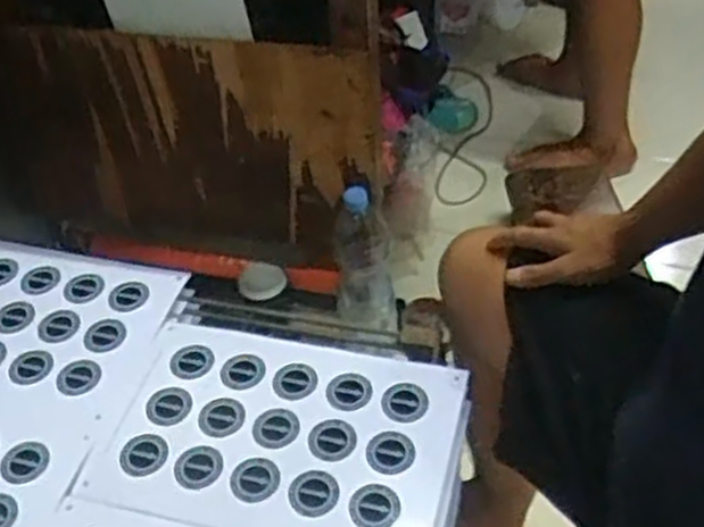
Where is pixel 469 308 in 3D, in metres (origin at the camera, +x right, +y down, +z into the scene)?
(0.122, 0.047, 0.884)

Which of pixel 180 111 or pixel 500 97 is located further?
pixel 500 97

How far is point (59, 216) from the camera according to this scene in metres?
1.302

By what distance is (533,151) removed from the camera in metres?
1.716

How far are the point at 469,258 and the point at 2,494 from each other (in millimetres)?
498

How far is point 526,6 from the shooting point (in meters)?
2.167

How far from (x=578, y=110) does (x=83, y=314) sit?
122.9 cm

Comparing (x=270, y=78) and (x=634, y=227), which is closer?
(x=634, y=227)

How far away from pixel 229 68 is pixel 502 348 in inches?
20.27

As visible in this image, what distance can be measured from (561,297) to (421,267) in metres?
0.792

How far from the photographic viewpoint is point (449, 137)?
1.743 metres

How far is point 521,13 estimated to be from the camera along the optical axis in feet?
7.060

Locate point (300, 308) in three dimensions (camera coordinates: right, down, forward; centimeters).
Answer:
(-8.4, 7.4, 140.0)

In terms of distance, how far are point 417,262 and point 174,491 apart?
0.833m

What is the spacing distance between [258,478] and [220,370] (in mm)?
141

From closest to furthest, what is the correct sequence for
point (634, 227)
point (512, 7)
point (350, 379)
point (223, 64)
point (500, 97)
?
point (634, 227) < point (350, 379) < point (223, 64) < point (500, 97) < point (512, 7)

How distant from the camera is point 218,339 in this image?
2.976 feet

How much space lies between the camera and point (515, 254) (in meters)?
0.780

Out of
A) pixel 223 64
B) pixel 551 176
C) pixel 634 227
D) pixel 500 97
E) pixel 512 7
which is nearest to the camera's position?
pixel 634 227

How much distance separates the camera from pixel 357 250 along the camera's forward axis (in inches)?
48.44

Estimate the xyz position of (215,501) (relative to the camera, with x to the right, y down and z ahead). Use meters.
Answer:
(-0.121, 0.212, 0.760)

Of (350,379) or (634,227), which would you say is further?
(350,379)

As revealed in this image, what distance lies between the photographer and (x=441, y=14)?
199.9 centimetres
